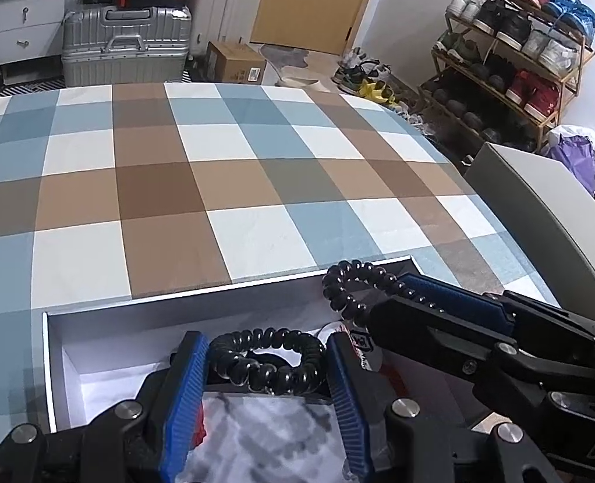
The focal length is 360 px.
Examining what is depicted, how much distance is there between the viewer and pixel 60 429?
0.291ft

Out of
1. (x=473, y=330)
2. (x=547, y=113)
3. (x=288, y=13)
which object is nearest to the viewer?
(x=473, y=330)

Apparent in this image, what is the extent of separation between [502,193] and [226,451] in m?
0.455

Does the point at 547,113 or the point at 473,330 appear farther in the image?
the point at 547,113

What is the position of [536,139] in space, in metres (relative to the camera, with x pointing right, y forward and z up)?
(0.978, 1.180, 0.418)

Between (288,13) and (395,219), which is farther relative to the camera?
(288,13)

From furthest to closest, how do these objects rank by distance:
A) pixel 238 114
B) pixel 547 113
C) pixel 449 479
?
pixel 547 113, pixel 238 114, pixel 449 479

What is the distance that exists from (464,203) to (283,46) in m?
2.054

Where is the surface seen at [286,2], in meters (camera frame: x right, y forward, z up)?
(-0.033, 1.813, 1.445)

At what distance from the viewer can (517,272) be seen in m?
0.341

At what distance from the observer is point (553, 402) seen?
0.070m

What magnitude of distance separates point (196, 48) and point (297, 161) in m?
1.320

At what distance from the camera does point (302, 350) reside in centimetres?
12.5

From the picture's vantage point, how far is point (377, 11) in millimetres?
2011

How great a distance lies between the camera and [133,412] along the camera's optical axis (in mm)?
71

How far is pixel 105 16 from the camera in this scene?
36.13 inches

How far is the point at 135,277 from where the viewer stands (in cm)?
20.4

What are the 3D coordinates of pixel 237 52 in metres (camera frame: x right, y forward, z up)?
(-0.225, 1.283, 0.763)

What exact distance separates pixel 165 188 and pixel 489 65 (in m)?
1.563

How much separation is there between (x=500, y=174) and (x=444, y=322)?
0.417 m

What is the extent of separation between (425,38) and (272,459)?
2.188 metres

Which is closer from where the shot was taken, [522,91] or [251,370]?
[251,370]

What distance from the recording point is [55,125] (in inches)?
11.01
